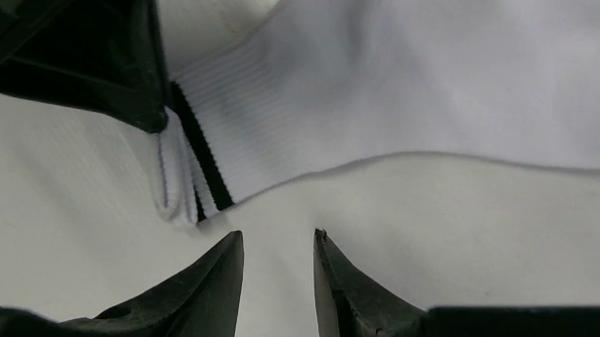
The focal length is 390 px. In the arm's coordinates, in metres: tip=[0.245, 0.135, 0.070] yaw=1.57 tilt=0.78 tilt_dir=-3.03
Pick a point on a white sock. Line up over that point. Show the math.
White sock: pixel (369, 63)
Going straight down, the gripper lands at: (294, 215)
Gap right in the image ≈ 0.038 m
Gap up in the image ≈ 0.079 m
Image right, in the arm's axes = (cos(yaw), sin(yaw)) = (cos(1.57), sin(1.57)) = (0.001, 1.000)
Image up, in the arm's axes = (-sin(yaw), cos(yaw)) = (-1.000, 0.001)
Move = gap right × image right + gap up × image up = 0.038 × (0.001, 1.000) + 0.079 × (-1.000, 0.001) = (-0.079, 0.038) m
Goal = tip + move = (0.245, 0.135) + (-0.079, 0.038) = (0.166, 0.173) m
Distance to move = √((-0.079)² + 0.038²) = 0.088 m
Already lined up (within 0.02 m)? 0.088 ≥ 0.02, so no
